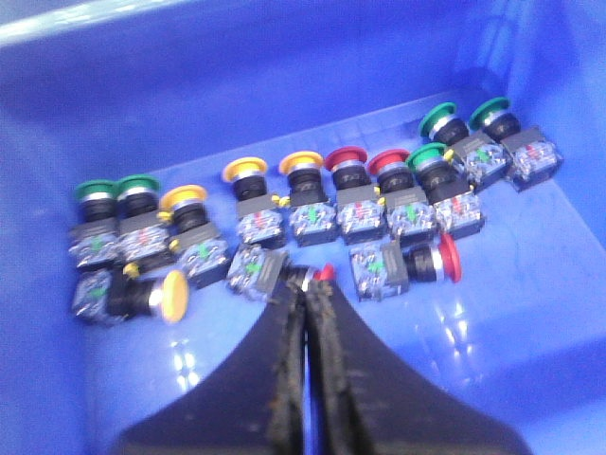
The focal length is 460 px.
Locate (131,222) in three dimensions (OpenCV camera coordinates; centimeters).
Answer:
(-13.9, 1.3, 37.4)

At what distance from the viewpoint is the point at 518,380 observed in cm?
31.7

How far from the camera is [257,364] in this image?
0.079 meters

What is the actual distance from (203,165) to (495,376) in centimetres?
29.7

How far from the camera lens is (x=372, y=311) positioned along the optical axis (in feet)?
1.159

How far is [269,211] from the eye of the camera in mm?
373

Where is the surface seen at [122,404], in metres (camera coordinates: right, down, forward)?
(-0.127, 0.139, 0.329)

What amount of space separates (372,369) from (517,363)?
294mm

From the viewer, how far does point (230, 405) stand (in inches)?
2.54

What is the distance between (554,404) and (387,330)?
11.5 centimetres

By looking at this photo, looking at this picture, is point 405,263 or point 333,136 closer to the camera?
point 405,263

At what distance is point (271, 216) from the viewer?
0.371 metres

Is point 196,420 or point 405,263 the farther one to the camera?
point 405,263

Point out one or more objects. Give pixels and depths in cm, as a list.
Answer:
- blue supply crate (285, 85): 39.7 cm

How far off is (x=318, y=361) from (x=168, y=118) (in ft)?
1.102

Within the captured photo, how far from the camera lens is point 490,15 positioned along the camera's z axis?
0.396m

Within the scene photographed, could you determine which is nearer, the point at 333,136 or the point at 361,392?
the point at 361,392

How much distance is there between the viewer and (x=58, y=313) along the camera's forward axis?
0.326 m
